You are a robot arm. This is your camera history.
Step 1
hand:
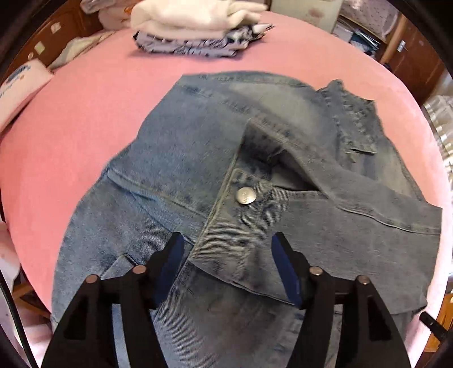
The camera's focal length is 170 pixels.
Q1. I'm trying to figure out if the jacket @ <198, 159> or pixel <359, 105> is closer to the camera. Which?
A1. the jacket @ <198, 159>

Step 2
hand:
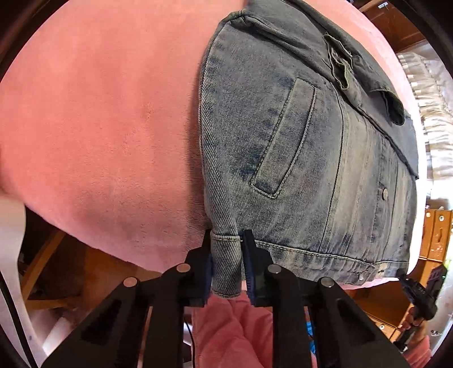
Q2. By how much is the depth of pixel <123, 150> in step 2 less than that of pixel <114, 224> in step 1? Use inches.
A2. 1.8 inches

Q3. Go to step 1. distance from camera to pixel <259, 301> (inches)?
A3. 5.2 inches

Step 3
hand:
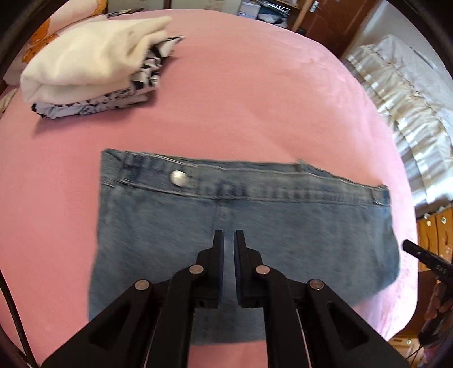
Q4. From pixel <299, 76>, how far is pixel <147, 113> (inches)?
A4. 17.0 inches

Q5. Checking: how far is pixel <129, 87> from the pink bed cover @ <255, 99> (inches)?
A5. 8.8 inches

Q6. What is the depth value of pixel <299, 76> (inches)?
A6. 15.6 inches

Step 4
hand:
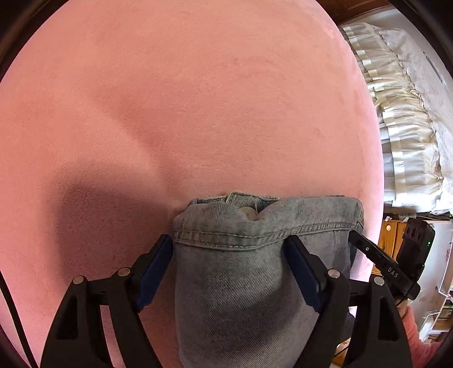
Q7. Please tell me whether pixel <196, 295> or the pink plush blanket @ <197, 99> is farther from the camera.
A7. the pink plush blanket @ <197, 99>

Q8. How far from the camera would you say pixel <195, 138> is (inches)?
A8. 4.2 inches

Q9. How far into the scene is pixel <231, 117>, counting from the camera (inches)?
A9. 4.7 inches

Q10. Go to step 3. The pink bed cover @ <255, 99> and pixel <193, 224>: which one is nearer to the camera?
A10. pixel <193, 224>

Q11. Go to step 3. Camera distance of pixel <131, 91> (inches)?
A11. 7.9 inches

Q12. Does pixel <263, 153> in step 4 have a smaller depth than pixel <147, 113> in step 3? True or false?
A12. true

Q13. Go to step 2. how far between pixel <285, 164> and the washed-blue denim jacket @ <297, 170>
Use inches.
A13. 0.5 inches

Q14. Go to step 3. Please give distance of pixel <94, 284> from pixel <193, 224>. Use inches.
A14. 5.4 inches

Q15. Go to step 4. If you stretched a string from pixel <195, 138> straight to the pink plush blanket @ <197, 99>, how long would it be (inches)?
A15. 1.2 inches

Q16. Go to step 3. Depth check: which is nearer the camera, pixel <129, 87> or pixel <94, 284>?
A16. pixel <94, 284>

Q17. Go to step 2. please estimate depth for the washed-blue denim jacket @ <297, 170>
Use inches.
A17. 5.2 inches

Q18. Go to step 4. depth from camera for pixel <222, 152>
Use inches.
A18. 4.5 inches

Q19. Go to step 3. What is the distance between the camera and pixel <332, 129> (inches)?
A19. 12.6 inches

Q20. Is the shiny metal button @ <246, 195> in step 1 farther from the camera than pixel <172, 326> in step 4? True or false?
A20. true

